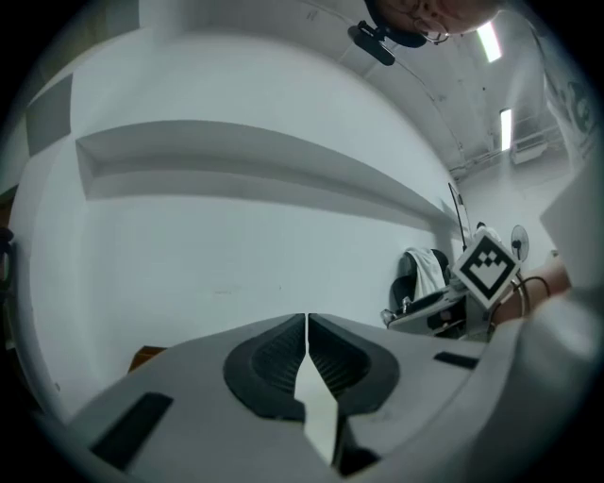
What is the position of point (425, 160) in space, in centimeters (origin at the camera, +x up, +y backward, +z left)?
(83.0, -109.4, -127.2)

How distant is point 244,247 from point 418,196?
3.403 feet

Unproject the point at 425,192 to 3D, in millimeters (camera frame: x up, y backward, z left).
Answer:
(339, -804, -872)

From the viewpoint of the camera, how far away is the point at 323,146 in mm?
418

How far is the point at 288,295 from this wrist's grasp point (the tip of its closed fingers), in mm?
365

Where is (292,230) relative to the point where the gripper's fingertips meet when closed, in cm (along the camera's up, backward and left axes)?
(8.8, -38.8, 4.6)

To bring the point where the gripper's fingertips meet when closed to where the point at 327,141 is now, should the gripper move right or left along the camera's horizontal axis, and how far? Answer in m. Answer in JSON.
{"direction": "right", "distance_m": 0.075}

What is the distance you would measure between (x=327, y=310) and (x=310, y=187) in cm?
49.2

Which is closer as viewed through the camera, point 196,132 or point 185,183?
point 196,132

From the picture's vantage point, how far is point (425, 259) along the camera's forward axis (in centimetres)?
64.4

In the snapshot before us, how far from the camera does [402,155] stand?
753 millimetres

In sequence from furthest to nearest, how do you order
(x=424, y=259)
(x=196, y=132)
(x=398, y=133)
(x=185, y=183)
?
1. (x=398, y=133)
2. (x=424, y=259)
3. (x=185, y=183)
4. (x=196, y=132)

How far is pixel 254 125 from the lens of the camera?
322 millimetres

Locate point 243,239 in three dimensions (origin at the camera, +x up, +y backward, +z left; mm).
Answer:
(4, -423, 183)

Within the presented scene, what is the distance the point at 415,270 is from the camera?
25.25 inches

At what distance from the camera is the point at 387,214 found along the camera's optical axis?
78.2 centimetres

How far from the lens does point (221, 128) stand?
305 millimetres

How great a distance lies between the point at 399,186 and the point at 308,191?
0.519m

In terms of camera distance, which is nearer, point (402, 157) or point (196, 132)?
point (196, 132)

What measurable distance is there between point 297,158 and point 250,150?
0.167 metres

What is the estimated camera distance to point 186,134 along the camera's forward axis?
0.942ft

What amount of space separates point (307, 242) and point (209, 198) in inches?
14.21

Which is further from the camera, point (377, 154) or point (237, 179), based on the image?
point (377, 154)

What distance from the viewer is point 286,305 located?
1.439ft

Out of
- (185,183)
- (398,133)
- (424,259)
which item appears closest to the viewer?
(185,183)

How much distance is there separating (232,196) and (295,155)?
25.9cm

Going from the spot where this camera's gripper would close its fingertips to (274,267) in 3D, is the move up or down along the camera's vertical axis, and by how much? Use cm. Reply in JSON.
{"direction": "down", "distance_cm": 3.4}
